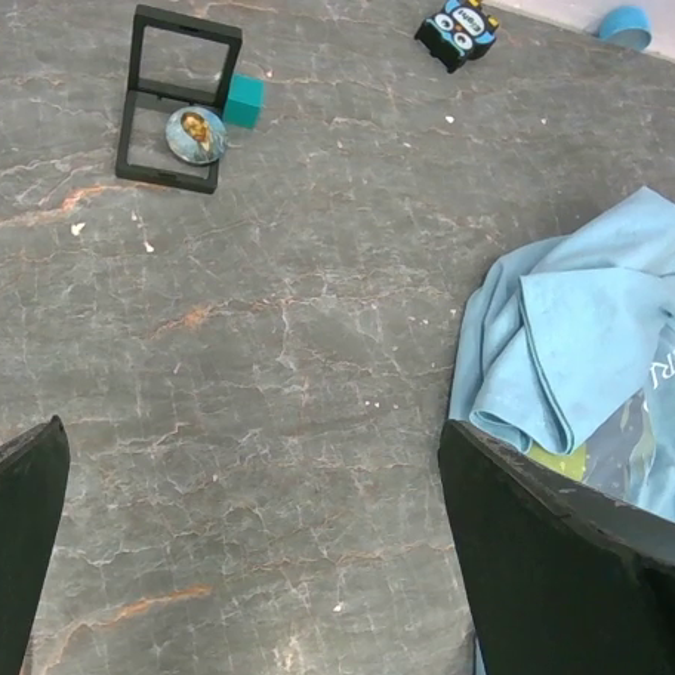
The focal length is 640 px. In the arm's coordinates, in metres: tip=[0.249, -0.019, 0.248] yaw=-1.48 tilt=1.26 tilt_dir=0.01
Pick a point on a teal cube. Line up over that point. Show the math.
Teal cube: pixel (244, 99)
Going straight down, the gripper lands at: (153, 535)
Gap right in the image ≈ 0.046 m
Gap up in the image ≈ 0.300 m
Image right, in the arm's axes = (cos(yaw), sin(yaw)) = (cos(-1.48), sin(-1.48)) = (0.091, -0.996)
Image up, in the arm's axes = (-sin(yaw), cos(yaw)) = (0.996, 0.091)
Move = gap right × image right + gap up × image up = 0.046 × (0.091, -0.996) + 0.300 × (0.996, 0.091) = (0.303, -0.019) m
New position = tip + move = (0.249, -0.019) + (0.303, -0.019) = (0.552, -0.038) m
Distance to move = √(0.303² + (-0.019)²) = 0.304 m
Lined up to begin with (within 0.02 m)? 0.304 ≥ 0.02, so no
